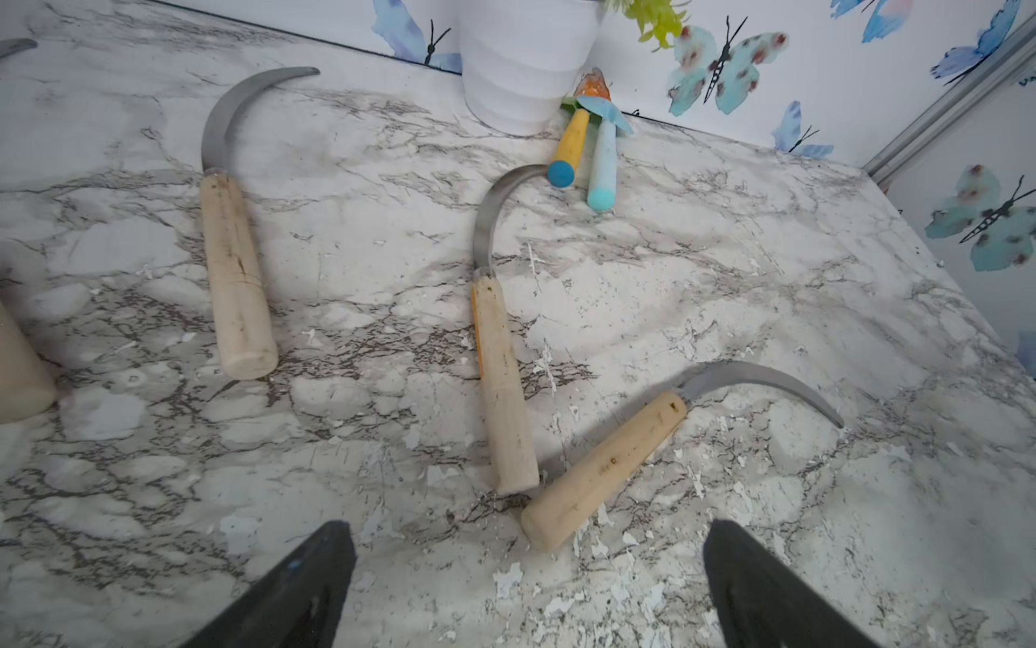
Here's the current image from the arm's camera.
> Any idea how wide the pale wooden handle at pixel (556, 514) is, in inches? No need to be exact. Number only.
1
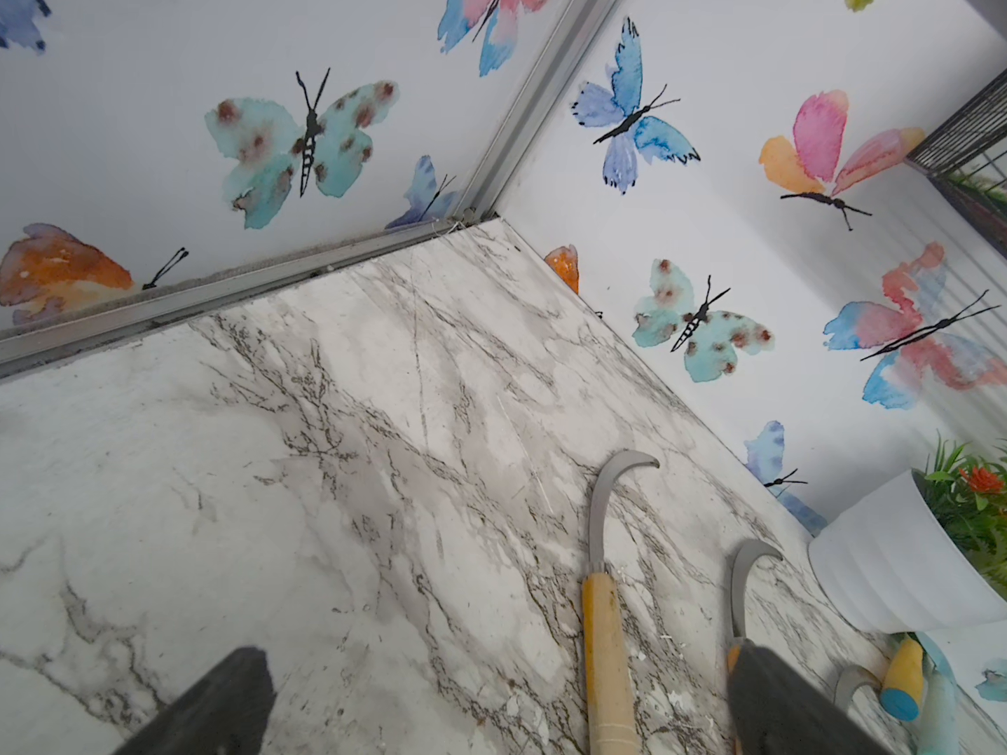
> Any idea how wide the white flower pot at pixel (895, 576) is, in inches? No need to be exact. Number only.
5
